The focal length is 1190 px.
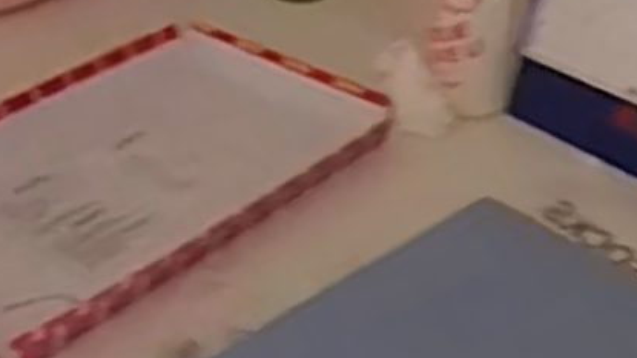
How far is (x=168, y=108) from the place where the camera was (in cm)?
90.9

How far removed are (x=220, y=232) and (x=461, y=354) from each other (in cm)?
17.8

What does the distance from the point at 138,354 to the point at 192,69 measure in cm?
28.3

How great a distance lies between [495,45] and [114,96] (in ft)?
0.96

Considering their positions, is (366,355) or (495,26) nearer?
(366,355)

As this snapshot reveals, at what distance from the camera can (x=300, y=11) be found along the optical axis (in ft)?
3.56

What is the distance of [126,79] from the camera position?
93.2 cm

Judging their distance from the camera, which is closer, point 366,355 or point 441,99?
point 366,355

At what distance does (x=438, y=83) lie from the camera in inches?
34.60

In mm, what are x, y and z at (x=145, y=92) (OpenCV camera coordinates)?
(-131, -66, 919)

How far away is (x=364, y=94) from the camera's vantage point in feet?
2.89

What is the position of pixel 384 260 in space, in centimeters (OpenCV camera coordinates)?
(4.2, 5.1, 75.1)

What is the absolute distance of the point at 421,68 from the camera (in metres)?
0.88

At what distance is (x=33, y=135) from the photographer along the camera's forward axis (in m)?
0.90

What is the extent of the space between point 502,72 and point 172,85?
0.25m

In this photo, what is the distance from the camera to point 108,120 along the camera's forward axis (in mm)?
904

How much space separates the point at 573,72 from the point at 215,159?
266mm

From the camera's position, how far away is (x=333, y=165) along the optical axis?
83.7cm

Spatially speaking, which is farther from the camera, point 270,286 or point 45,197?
point 45,197

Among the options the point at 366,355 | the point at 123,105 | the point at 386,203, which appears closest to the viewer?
the point at 366,355

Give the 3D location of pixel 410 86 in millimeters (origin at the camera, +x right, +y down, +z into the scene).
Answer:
(69, -69, 886)

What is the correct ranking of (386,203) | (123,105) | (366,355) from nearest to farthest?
1. (366,355)
2. (386,203)
3. (123,105)

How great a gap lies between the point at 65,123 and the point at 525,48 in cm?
34.6
